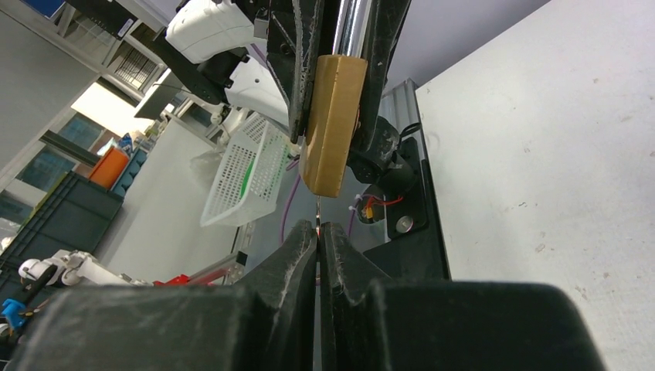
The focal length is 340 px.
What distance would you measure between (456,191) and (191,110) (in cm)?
295.0

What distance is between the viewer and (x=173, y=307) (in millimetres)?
33

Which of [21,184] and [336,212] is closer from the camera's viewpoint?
[336,212]

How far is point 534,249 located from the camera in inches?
14.77

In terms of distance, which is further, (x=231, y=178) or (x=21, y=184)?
(x=21, y=184)

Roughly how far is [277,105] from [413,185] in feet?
0.82

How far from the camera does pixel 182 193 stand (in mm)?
2620

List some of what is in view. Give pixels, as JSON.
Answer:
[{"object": "key", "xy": [318, 210]}]

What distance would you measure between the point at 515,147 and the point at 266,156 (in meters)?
0.57

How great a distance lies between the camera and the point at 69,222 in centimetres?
190.5

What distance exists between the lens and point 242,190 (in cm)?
103.5

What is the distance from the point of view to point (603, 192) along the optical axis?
0.35 m

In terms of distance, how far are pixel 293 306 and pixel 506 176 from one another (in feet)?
1.51

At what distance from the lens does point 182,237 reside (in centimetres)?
245.6

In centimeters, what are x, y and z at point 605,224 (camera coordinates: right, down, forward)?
(28.7, 4.0, 33.8)

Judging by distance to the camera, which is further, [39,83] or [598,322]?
[39,83]

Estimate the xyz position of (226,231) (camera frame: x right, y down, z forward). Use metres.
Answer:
(-0.803, 0.380, 2.738)

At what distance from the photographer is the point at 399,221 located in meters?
0.53
